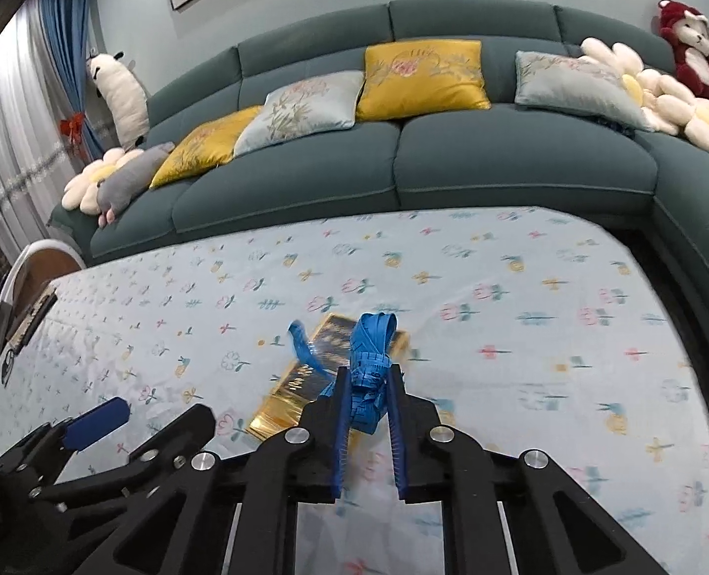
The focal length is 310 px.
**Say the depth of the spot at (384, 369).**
about 0.122 m

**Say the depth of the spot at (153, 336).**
about 0.249 m

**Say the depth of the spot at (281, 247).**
about 0.303 m

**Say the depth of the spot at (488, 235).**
about 0.243 m

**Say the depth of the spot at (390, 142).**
about 0.689 m

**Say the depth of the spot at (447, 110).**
about 0.734 m

